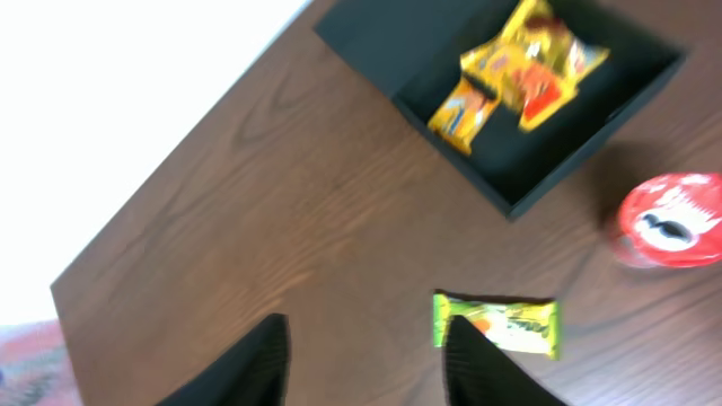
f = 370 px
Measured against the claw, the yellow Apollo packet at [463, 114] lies right.
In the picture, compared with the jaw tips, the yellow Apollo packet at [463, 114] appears higher.
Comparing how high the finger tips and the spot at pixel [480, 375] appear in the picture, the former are higher.
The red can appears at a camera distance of 27.5 cm.
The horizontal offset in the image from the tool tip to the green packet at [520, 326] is 16.0 cm right.
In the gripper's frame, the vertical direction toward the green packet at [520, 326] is down.
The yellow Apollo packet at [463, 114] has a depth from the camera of 42.3 cm.
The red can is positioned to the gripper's right.
